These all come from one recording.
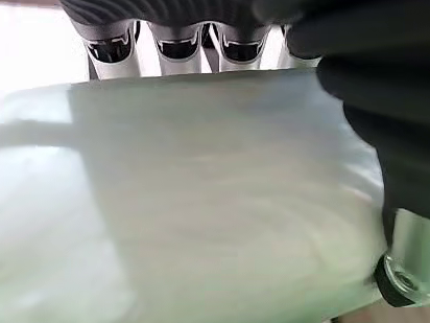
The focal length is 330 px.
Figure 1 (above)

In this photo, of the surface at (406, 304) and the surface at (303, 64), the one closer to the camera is the surface at (406, 304).
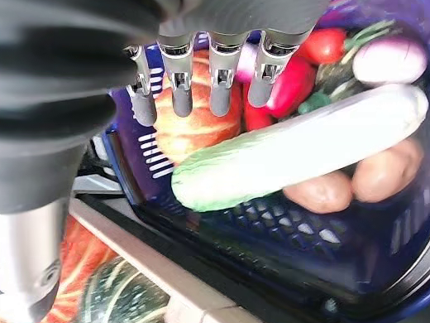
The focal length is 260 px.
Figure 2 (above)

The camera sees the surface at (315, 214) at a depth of 0.411 m.
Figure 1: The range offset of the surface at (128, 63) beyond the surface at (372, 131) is 0.051 m.
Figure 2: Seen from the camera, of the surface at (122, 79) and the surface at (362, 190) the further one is the surface at (362, 190).
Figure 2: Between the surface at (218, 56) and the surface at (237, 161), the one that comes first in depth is the surface at (218, 56).
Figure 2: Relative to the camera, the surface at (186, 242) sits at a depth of 0.411 m.
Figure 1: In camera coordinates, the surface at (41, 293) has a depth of 0.073 m.
